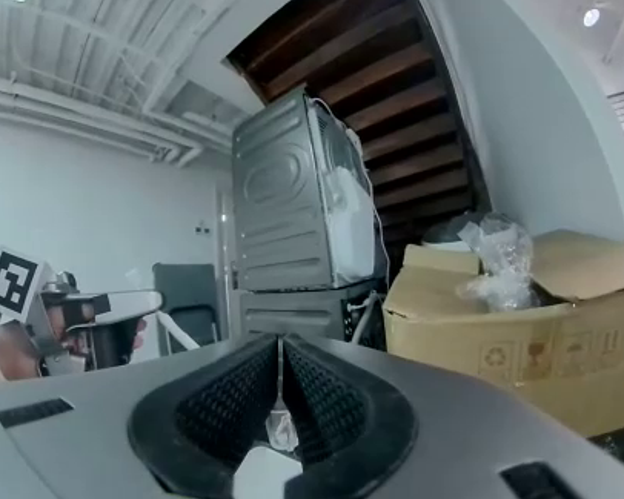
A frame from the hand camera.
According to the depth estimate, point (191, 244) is 2.31 metres from the camera.
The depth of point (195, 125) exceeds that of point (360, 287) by 0.86 metres.
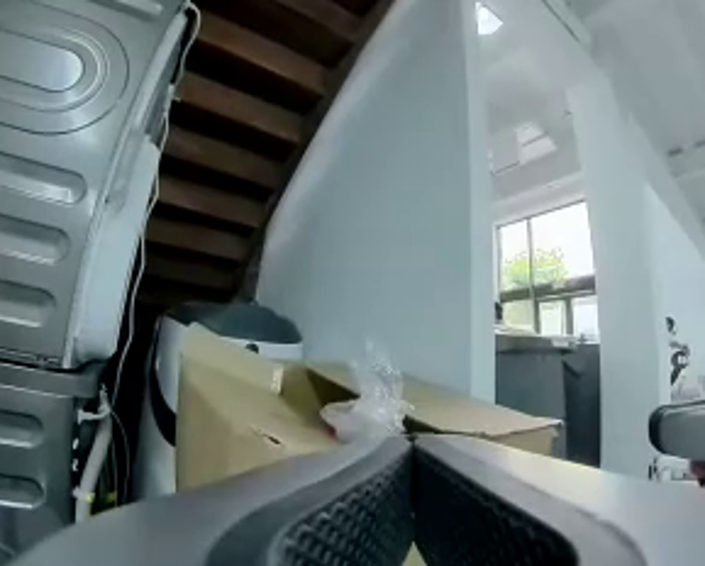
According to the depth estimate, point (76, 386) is 0.49 metres from the camera.
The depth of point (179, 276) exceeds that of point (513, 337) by 1.05 metres.
